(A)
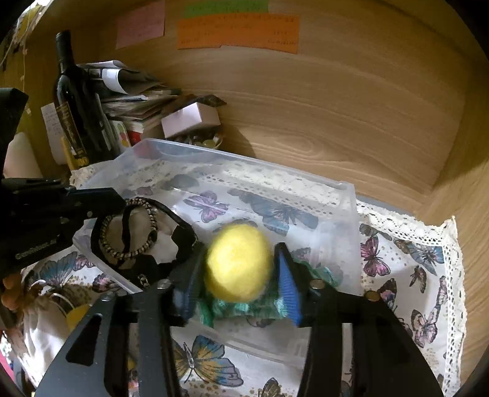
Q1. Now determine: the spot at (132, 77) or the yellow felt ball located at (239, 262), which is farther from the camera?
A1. Measured from the camera, the farther of the spot at (132, 77) and the yellow felt ball located at (239, 262) is the spot at (132, 77).

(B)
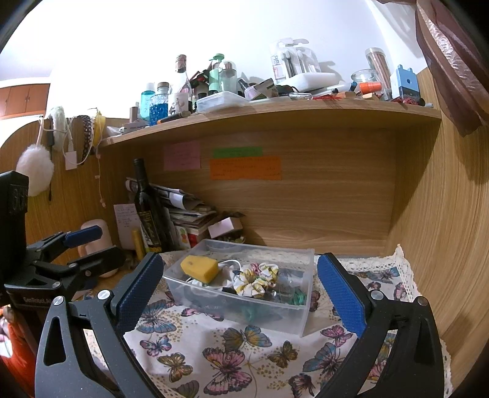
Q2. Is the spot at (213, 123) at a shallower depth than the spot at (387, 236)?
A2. Yes

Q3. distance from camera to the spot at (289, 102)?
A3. In this image, the depth of the spot at (289, 102) is roughly 230mm.

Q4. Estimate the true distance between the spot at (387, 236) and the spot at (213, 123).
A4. A string stretched from the spot at (387, 236) to the spot at (213, 123) would measure 520mm.

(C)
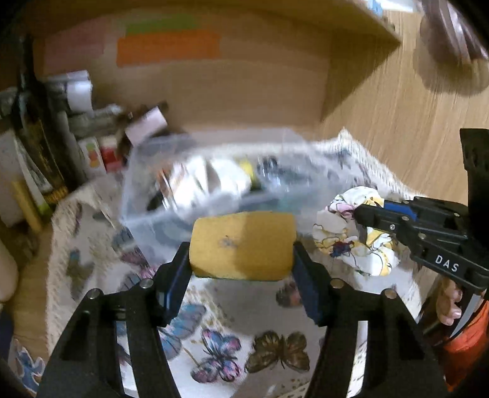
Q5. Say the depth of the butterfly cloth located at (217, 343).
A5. The butterfly cloth located at (217, 343) lies at roughly 127mm from the camera.

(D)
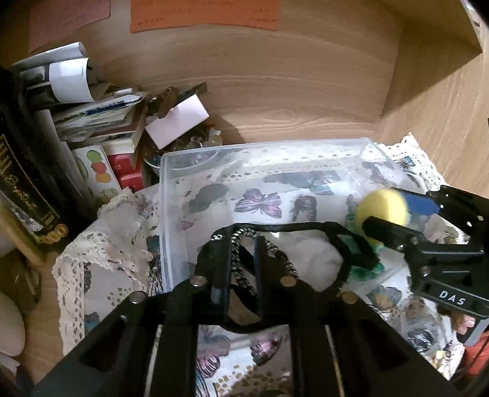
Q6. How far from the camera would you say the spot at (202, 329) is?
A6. The spot at (202, 329) appears at a camera distance of 131mm.

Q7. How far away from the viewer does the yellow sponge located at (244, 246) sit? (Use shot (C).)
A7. Measured from the camera, the yellow sponge located at (244, 246) is 107mm away.

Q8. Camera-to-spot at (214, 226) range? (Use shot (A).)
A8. In camera coordinates, the spot at (214, 226) has a depth of 216mm.

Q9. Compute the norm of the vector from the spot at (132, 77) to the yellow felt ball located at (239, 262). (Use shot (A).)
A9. In the real scene, the spot at (132, 77) and the yellow felt ball located at (239, 262) are separated by 319mm, point to point.

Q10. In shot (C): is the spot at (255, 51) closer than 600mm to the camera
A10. Yes

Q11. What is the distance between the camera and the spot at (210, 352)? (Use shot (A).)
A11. The spot at (210, 352) has a depth from the camera of 114mm.

